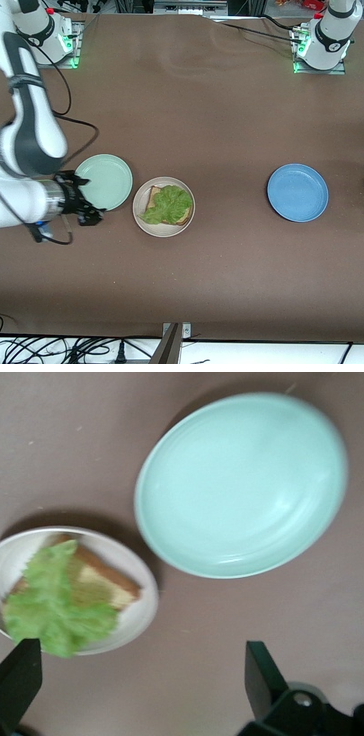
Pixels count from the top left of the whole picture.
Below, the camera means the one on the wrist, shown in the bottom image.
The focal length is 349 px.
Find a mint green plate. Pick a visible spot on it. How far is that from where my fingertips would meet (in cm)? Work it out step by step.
Where the fingertips would meet: at (147, 648), depth: about 16.4 cm
Mint green plate: at (240, 484), depth: about 34.6 cm
Forward = object depth - fingertip depth = 34.6 - 16.4 = 18.2 cm
Right of the fingertips: about 8.1 cm
Down from the fingertips: about -9.7 cm
Distance = sqrt(forward^2 + right^2 + down^2) = sqrt(18.2^2 + 8.1^2 + (-9.7)^2) = 22.2 cm
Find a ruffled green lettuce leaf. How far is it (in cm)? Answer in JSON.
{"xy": [56, 608], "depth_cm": 36.5}
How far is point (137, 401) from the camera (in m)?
0.300
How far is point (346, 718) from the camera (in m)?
0.102
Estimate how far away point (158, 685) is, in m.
0.544
